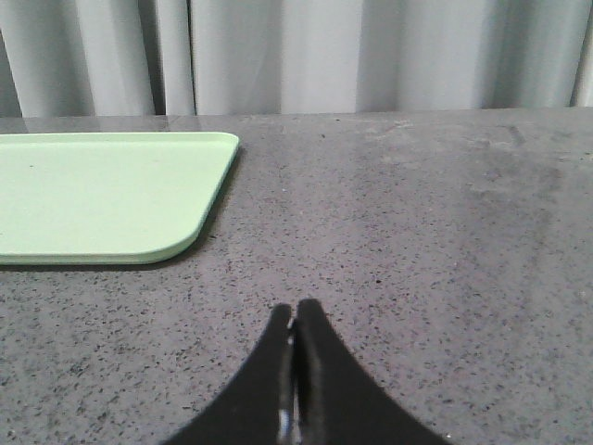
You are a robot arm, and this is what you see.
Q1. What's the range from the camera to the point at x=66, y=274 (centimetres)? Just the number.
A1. 29.1

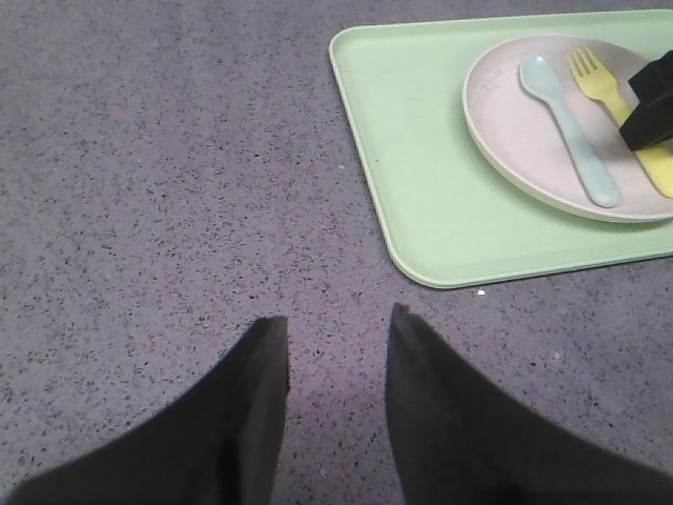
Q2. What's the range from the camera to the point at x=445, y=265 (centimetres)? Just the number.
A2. 33.7

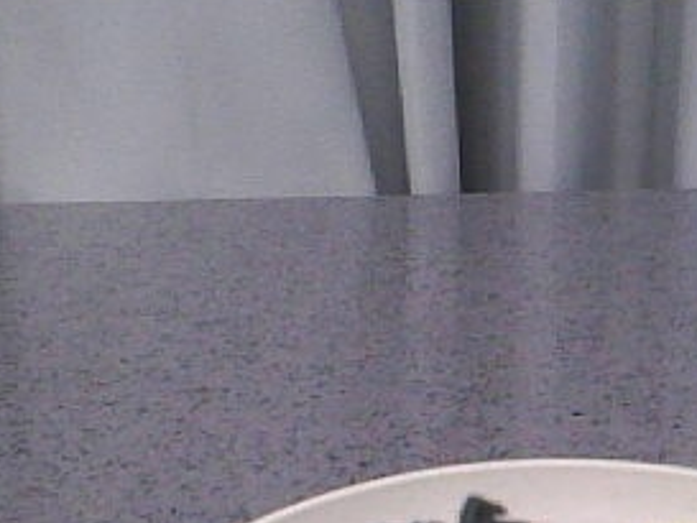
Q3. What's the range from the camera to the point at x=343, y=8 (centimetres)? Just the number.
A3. 63.3

